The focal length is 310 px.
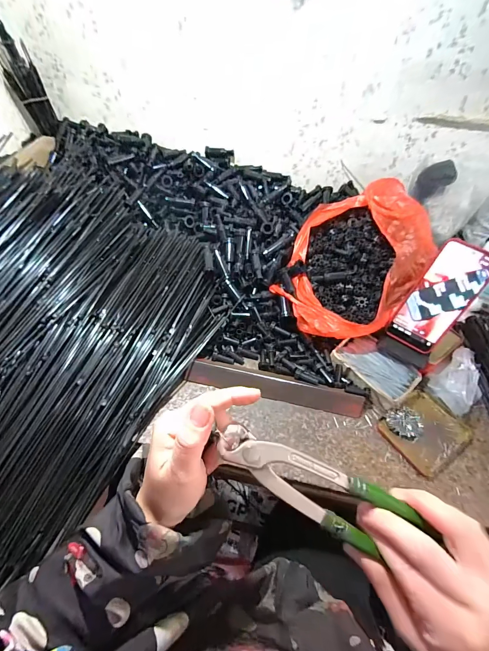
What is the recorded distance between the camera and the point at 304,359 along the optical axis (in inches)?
20.91

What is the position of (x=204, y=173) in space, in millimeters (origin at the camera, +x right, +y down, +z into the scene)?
(-95, -341, 730)

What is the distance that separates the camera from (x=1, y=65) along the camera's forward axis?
639 mm

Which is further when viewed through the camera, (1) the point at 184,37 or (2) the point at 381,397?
(1) the point at 184,37

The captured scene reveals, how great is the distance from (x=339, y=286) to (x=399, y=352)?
151mm

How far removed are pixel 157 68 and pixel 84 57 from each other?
15.6 cm

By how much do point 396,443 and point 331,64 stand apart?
68.2 cm

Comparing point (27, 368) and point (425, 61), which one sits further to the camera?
point (425, 61)

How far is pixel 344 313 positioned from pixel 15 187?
56.6 cm

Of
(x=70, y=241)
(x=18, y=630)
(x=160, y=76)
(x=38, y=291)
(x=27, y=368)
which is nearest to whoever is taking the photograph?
(x=18, y=630)

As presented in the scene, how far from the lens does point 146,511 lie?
217mm

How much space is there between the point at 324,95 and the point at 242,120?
17.2 cm

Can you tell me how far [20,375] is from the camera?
0.402 m

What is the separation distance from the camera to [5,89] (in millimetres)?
658

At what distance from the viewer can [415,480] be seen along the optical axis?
436 millimetres

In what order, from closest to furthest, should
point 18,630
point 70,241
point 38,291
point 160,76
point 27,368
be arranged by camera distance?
point 18,630, point 27,368, point 38,291, point 70,241, point 160,76

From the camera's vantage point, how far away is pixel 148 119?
2.423ft

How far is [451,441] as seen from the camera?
481 mm

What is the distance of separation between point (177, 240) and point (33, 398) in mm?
366

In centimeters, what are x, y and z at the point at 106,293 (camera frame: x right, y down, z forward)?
(-22.8, -4.9, 49.8)

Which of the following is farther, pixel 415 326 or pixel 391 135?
pixel 391 135

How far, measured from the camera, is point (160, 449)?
0.685 ft

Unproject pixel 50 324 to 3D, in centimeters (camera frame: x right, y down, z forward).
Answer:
(-28.8, 0.1, 44.3)
